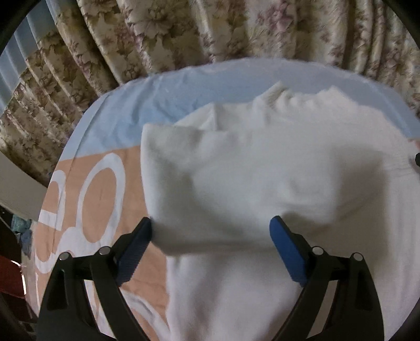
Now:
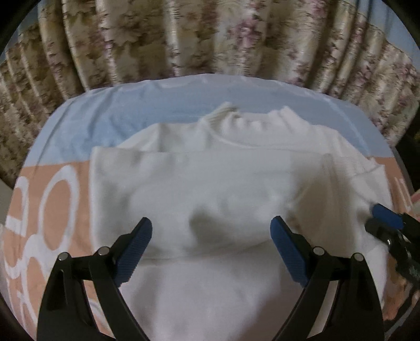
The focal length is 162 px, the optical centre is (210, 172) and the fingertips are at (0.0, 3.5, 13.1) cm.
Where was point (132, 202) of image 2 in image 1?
[195, 182]
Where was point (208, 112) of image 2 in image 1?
[260, 92]
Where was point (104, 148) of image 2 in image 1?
[156, 126]
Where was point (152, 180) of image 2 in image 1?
[215, 159]
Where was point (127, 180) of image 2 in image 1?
[186, 159]
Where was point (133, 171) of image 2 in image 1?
[192, 150]
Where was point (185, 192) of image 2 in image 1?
[253, 170]
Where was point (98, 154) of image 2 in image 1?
[150, 131]
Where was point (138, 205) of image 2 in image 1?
[202, 186]
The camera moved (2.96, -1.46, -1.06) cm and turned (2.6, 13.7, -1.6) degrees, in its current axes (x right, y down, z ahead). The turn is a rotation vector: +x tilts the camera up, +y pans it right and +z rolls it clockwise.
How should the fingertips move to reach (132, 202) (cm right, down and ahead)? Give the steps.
Match in image 1: (195, 182)
Lens distortion: too large to triangulate
Depth ≈ 14.8 cm
Right of the camera ≈ -7.9 cm
Down from the camera ≈ 3.0 cm
Offset = (right, down, depth) - fingertips = (-7.9, 3.0, 14.8) - (0.0, 3.5, 13.1) = (-7.9, -0.5, 1.7) cm
If I closed now, would that point be between the fingertips? no
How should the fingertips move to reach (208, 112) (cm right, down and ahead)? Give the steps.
Match in image 1: (260, 92)
Lens distortion: too large to triangulate
Depth ≈ 25.8 cm
Right of the camera ≈ -0.3 cm
Down from the camera ≈ -10.1 cm
Offset = (right, down, depth) - fingertips = (-0.3, -10.1, 25.8) - (0.0, 3.5, 13.1) = (-0.3, -13.6, 12.7) cm
If I closed now, would that point be between the fingertips? no
